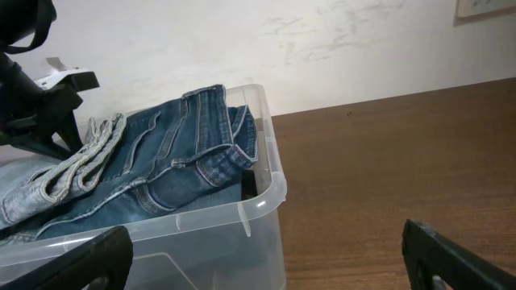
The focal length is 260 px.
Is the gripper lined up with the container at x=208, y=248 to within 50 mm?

No

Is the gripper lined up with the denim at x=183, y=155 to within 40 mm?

No

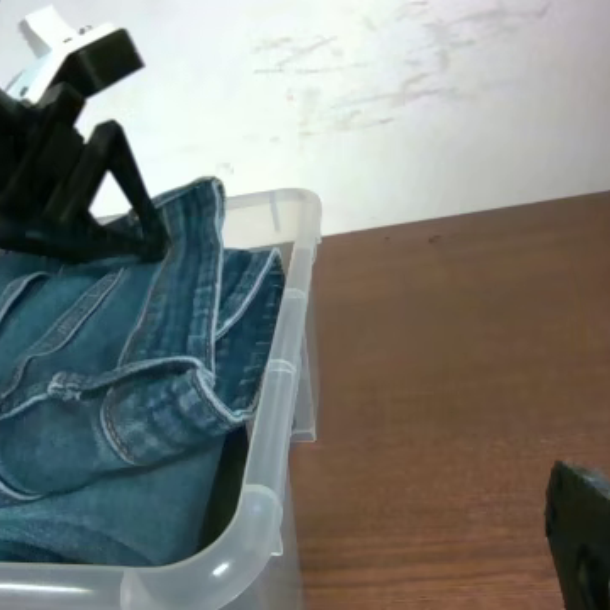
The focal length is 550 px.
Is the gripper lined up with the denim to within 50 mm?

No

